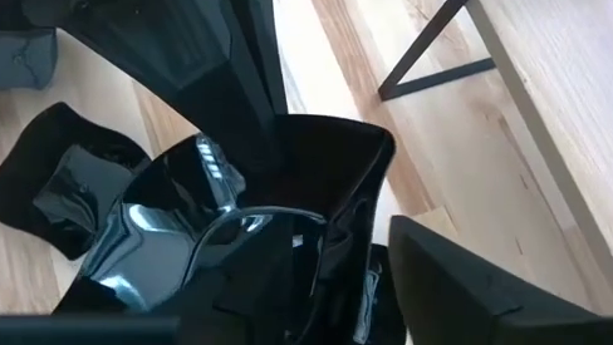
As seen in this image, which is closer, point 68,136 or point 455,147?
point 68,136

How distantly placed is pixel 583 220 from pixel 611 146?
0.042 metres

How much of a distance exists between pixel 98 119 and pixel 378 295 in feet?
0.854

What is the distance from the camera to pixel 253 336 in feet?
0.205

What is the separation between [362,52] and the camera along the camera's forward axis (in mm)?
373

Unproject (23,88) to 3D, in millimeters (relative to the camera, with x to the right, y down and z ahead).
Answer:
(-226, -67, 318)

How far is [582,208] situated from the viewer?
0.665 ft

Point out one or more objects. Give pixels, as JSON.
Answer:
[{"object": "glossy black plate", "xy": [240, 228]}]

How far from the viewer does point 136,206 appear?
12.4cm

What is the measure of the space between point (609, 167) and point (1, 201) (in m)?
0.363

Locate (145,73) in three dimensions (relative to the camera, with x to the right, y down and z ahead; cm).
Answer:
(-4.7, -2.9, 11.7)

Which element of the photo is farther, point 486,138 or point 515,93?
point 486,138

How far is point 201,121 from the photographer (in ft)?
0.398

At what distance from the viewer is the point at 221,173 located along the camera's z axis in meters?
0.126

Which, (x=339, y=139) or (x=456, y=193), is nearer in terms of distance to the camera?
(x=339, y=139)

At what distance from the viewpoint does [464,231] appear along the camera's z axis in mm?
343

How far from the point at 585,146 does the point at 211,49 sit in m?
0.196

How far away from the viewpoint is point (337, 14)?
379 mm
